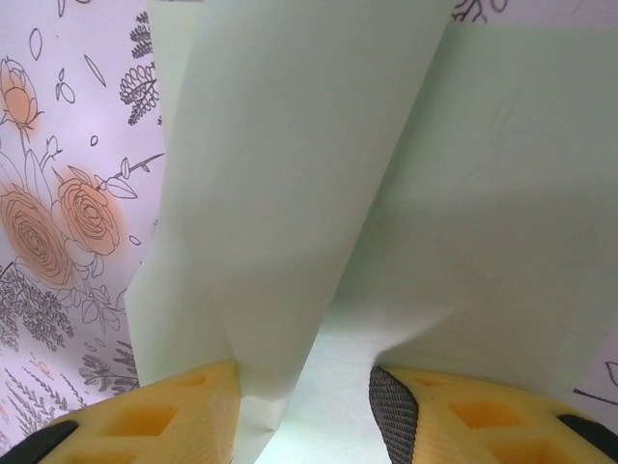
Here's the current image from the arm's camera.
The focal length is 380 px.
Prompt: Need depth of the spot at pixel (523, 233) from the camera.
1: 62 mm 2: 93 mm
Response: 1

Prompt: What's the distance to the spot at pixel (279, 39) from the camera position?
1: 37 mm 2: 65 mm
Response: 2

Prompt: Depth to the spot at pixel (516, 371), please.
1: 104 mm 2: 73 mm
Response: 2

Prompt: What is the distance between the spot at pixel (256, 59) and the spot at pixel (402, 209), measured point to point?
1: 38 mm 2: 18 mm
Response: 1

Prompt: Please report the distance between the lens and the spot at pixel (402, 209).
1: 151 mm 2: 323 mm 3: 691 mm 4: 70 mm
Response: 4

Prompt: The spot at pixel (565, 415) is how far from the camera?
1: 28 mm 2: 63 mm 3: 42 mm
Response: 2

